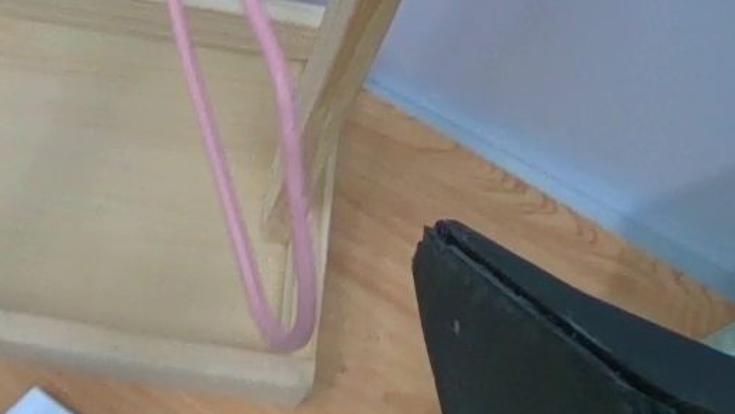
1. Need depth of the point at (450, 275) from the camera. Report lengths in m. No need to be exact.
0.14m.
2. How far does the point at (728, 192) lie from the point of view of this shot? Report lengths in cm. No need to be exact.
59cm.
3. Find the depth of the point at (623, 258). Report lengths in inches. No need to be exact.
25in.
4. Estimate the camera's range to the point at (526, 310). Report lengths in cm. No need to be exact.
11cm.
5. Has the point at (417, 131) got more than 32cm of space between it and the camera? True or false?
True.
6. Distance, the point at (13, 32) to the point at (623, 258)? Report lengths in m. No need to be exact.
0.41m.
